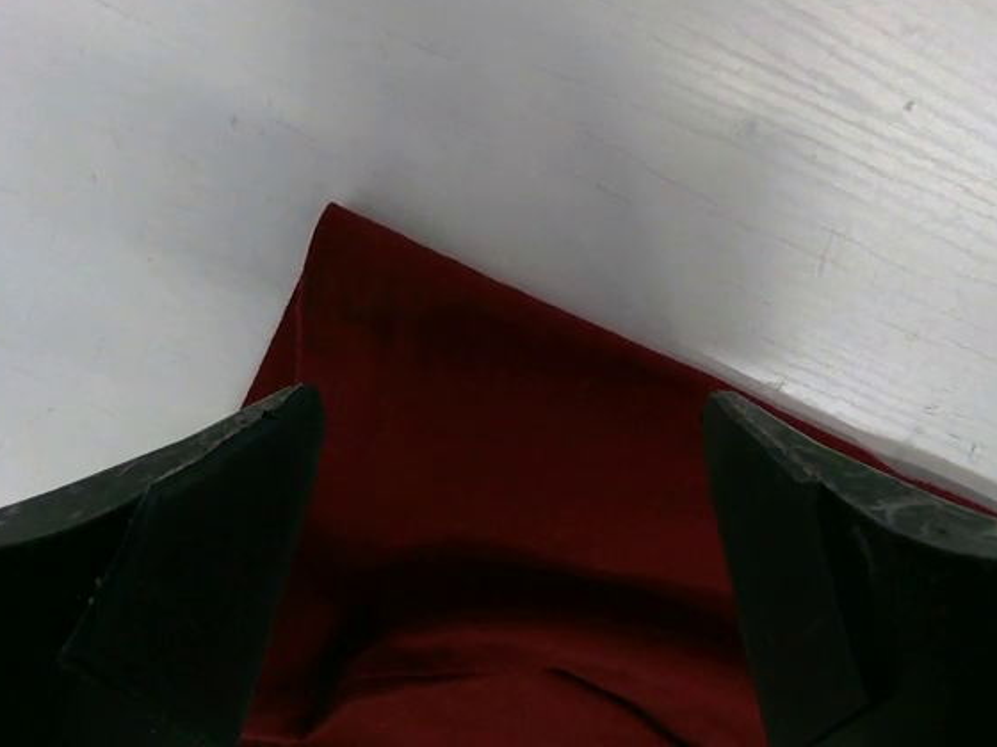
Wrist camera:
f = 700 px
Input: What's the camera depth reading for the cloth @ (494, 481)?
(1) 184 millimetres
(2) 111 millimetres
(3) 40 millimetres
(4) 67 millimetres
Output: 1
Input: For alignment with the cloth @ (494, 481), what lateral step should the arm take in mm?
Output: 5 millimetres to the left
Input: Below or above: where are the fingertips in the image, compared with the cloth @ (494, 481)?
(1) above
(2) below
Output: 1
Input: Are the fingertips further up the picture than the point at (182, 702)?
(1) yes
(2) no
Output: 1
